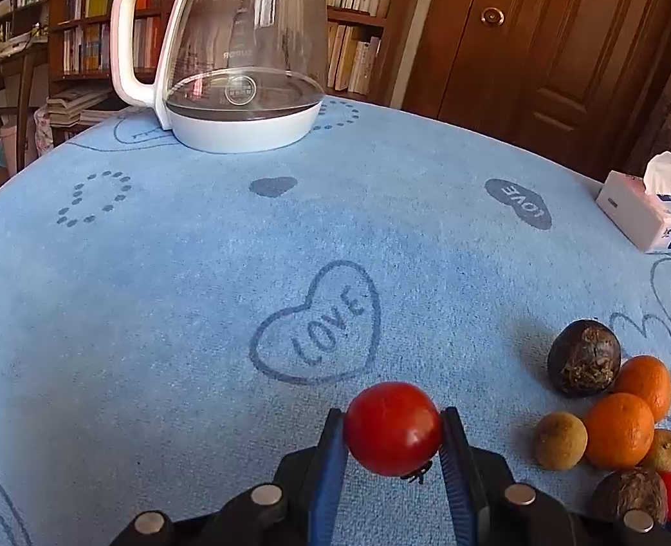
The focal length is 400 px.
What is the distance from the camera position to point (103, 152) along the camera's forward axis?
28.2 centimetres

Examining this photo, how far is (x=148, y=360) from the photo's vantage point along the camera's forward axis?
160 mm

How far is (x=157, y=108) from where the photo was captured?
0.31 metres

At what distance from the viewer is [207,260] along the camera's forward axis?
21.1 cm

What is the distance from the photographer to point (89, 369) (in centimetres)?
15.0

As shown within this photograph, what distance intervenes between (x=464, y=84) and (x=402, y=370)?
126.9 cm

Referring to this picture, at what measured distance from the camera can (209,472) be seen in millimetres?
129

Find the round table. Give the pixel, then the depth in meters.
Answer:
[139,311], 0.178 meters

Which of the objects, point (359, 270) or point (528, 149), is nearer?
point (359, 270)

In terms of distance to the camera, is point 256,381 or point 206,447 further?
point 256,381

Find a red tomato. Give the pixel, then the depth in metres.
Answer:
(393,427), 0.101 metres

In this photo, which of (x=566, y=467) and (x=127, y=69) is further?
(x=127, y=69)

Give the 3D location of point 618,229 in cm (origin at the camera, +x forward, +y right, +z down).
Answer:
(33.2, 28.9, -5.4)

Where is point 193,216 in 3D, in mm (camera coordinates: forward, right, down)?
(237, -90, -37)

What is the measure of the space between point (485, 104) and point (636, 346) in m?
1.20

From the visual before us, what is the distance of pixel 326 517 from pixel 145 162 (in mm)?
289

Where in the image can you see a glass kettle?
[242,41]

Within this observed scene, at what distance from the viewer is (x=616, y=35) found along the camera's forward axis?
86.8 cm

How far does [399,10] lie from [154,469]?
4.046 ft

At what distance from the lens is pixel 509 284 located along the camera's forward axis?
0.756 ft
